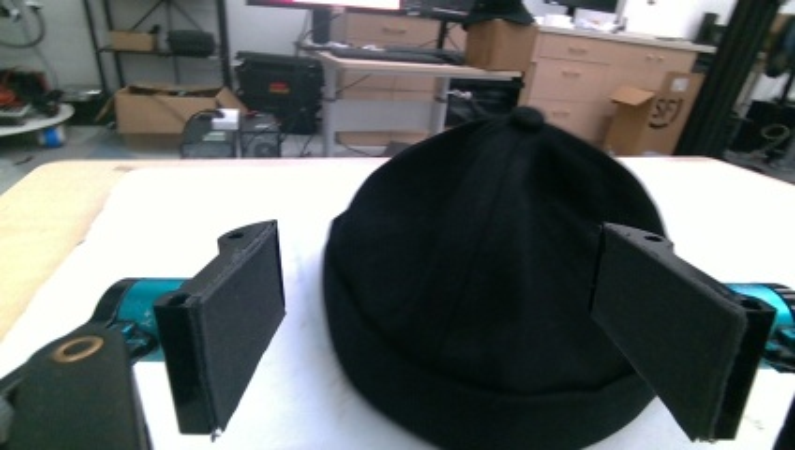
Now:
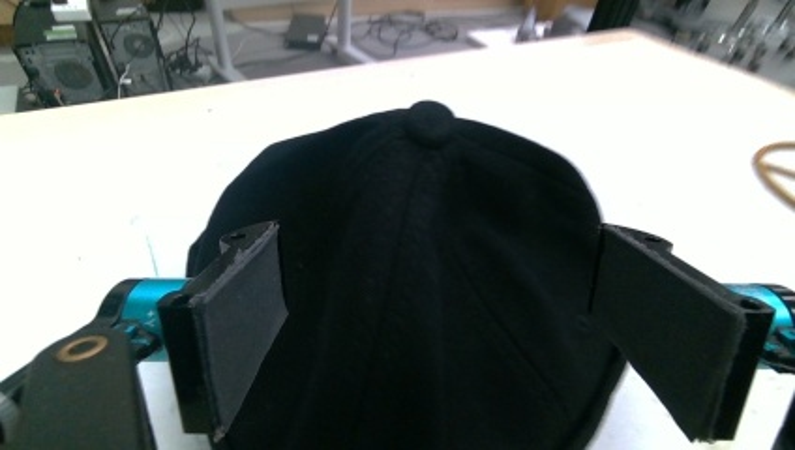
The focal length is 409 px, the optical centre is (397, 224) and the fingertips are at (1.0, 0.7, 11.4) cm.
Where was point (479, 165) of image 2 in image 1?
[561, 154]
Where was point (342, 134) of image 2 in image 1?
[459, 130]
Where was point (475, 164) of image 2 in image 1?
[558, 152]
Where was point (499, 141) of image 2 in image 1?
[576, 143]
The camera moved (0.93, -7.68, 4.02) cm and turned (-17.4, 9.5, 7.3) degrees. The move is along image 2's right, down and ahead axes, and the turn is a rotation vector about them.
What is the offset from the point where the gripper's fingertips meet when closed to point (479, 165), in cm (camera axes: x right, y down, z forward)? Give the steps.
Same point in image 1: (561, 154)
Lens distortion: small
Corrected for the turn = (561, 154) rotated by (17.4, -9.5, -7.3) degrees = (481, 4)
Shift in y = 4 - 165 = -161 px
Pixels from centre = 4 - 224 = -220 px
Depth = (focal length × move down - pixels from centre × move ahead) / shift = (409 × (-7.68) - (-220) × 4.02) / (-161) = (-3141.12 - (-884.4)) / (-161) = -2256.72 / (-161) = 14.0 cm
Right of the camera = (x - centre x) × depth / focal length = (479 - 397) × 14.0 / 409 = 2.8 cm
Down from the camera = (y - centre y) × depth / focal length = (165 - 224) × 14.0 / 409 = -2.0 cm
Offset = (right, down, depth) - fingertips = (2.8, -2.0, 14.0) - (1.0, 0.7, 11.4) = (1.8, -2.7, 2.6) cm
If I closed now, would that point be between the fingertips? no
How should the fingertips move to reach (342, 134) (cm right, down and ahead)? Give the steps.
Same point in image 1: (459, 130)
Lens distortion: small
Corrected for the turn = (459, 130) rotated by (17.4, -9.5, -7.3) degrees = (371, -17)
Shift in y = -17 - 134 = -151 px
Pixels from centre = -17 - 224 = -241 px
Depth = (focal length × move down - pixels from centre × move ahead) / shift = (409 × (-7.68) - (-241) × 4.02) / (-151) = (-3141.12 - (-968.82)) / (-151) = -2172.3 / (-151) = 14.4 cm
Right of the camera = (x - centre x) × depth / focal length = (342 - 397) × 14.4 / 409 = -1.9 cm
Down from the camera = (y - centre y) × depth / focal length = (134 - 224) × 14.4 / 409 = -3.2 cm
Offset = (right, down, depth) - fingertips = (-1.9, -3.2, 14.4) - (1.0, 0.7, 11.4) = (-2.9, -3.9, 3.0) cm
If I closed now, would that point be between the fingertips? no
